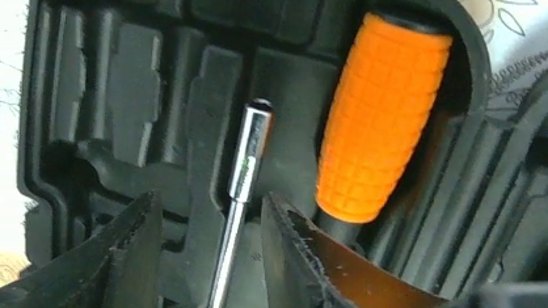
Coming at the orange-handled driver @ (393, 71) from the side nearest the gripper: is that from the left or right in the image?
Left.

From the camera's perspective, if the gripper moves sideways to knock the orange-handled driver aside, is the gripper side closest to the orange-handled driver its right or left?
Right.

